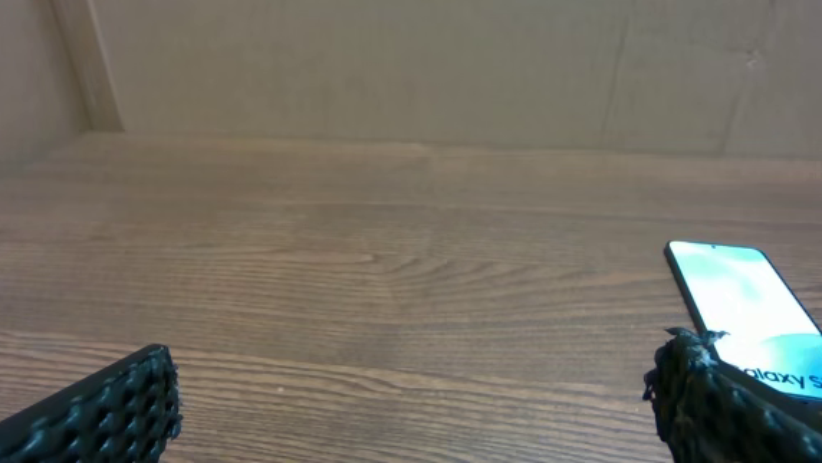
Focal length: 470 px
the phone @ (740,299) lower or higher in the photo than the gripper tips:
Higher.
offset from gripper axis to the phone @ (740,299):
Right: 9.6 in and down: 5.3 in.
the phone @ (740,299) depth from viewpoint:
13.1 in.
